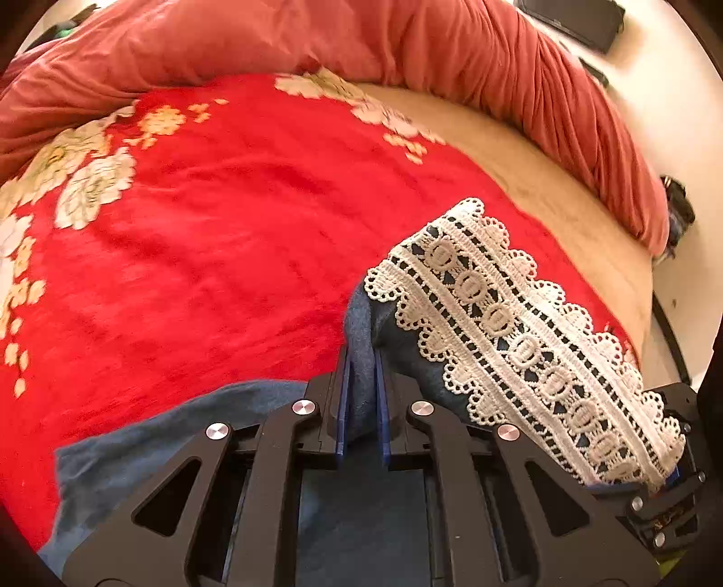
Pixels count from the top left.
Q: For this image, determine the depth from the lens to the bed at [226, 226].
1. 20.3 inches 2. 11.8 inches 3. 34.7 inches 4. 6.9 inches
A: 4
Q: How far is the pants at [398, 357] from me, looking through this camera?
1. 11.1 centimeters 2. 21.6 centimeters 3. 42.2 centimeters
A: 1
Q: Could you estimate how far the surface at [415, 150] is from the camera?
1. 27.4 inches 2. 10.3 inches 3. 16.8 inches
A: 2
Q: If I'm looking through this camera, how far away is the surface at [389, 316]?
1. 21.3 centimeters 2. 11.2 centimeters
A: 2
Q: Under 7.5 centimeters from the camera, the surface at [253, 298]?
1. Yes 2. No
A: 2
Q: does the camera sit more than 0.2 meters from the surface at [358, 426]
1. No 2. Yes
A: 1
